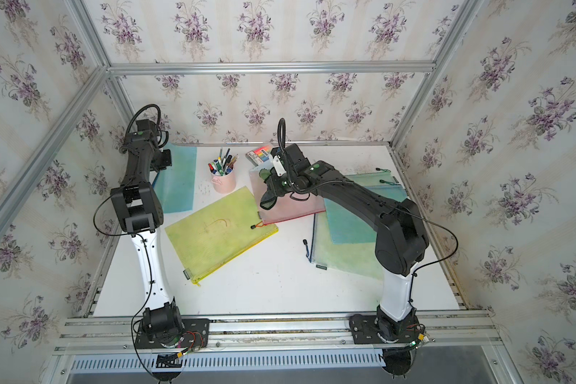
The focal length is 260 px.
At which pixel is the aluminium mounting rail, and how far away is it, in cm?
(101, 335), 75.8 cm
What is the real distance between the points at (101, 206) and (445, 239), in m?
1.105
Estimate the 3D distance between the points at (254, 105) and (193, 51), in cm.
32.3
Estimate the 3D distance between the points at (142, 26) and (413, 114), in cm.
109.5
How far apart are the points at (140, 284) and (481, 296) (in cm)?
99.8
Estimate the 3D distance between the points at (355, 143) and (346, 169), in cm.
20.9
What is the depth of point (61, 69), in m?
0.767
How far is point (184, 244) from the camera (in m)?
0.928
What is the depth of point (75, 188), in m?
0.824
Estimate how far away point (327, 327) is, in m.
0.772
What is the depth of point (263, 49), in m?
0.954
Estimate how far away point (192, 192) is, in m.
1.062
